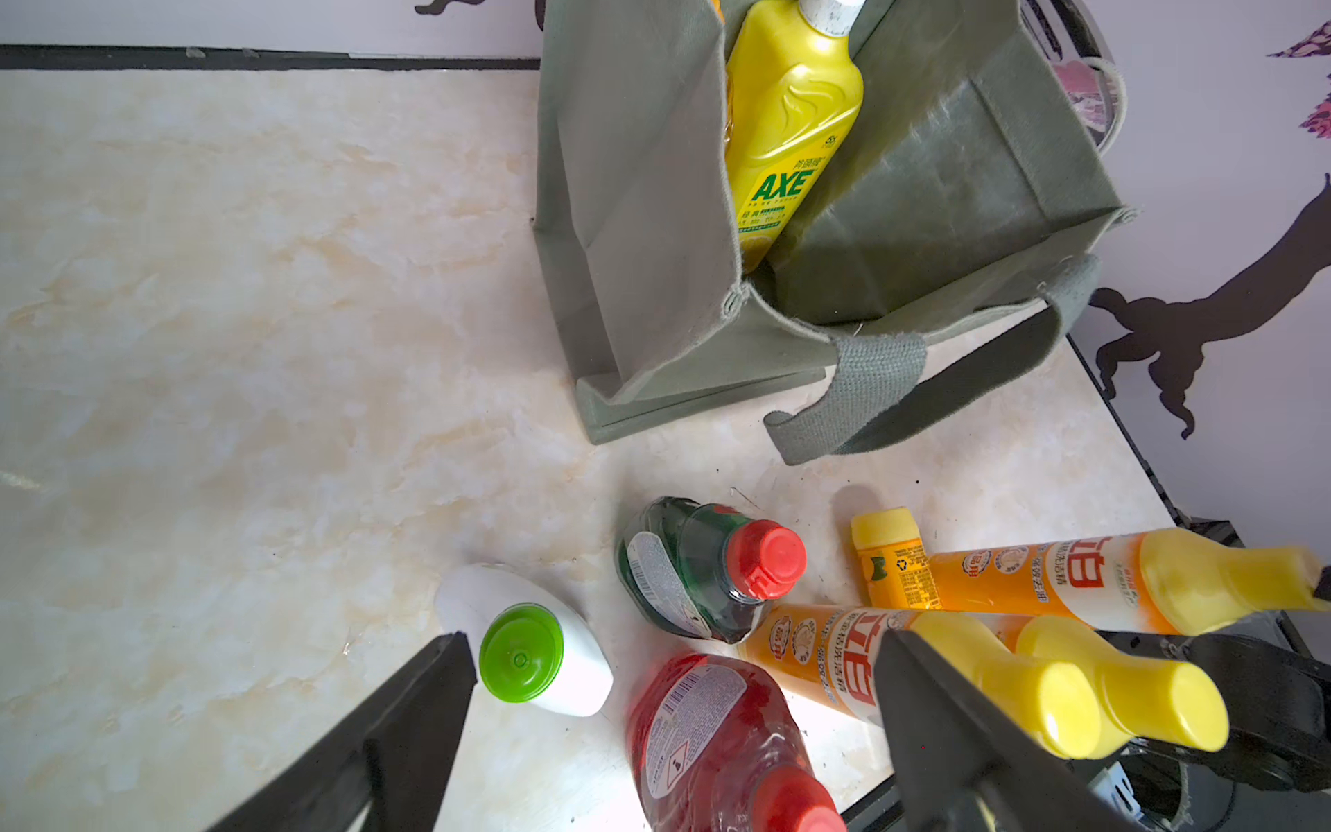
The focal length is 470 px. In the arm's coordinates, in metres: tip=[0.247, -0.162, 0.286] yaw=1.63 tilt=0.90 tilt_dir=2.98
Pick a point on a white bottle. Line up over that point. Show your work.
White bottle: pixel (534, 648)
Going straight down, the gripper lands at: (597, 636)
Offset right in the picture: about -0.026 m
Offset up in the picture: about -0.001 m
Picture right, in the arm's axes = (cos(yaw), sin(yaw)) = (cos(1.63), sin(1.63)) = (-0.059, 0.998)
Picture up, in the arm's axes = (-sin(yaw), cos(yaw)) = (-0.998, -0.059)
Move = offset right * picture right + offset up * picture up = -0.026 * (-0.059, 0.998) + (-0.001) * (-0.998, -0.059) = (0.003, -0.026) m
Target = tip + move = (0.247, -0.162) + (0.003, -0.026) = (0.250, -0.188) m
Length of the move = sqrt(0.003^2 + (-0.026)^2) = 0.026 m
Lined up to begin with (within 0.02 m)? 0.026 >= 0.02, so no
